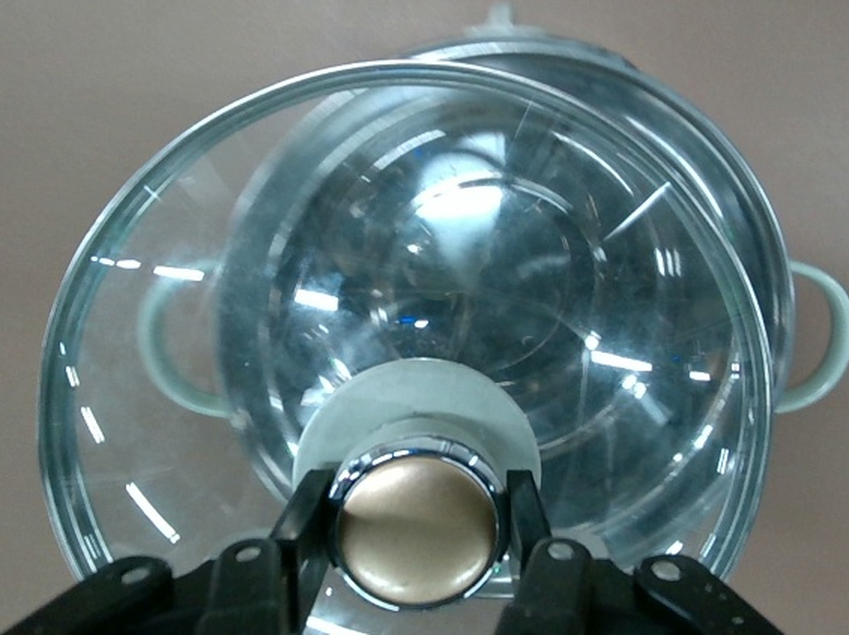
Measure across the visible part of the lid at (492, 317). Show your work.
Physical size ≈ 22.3 cm
Edge pixels: (51, 317), (759, 317)
Apparent size = 759 - 51 = 708 px
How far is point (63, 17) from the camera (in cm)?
32.7
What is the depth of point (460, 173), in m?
0.203
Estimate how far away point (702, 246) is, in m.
0.188
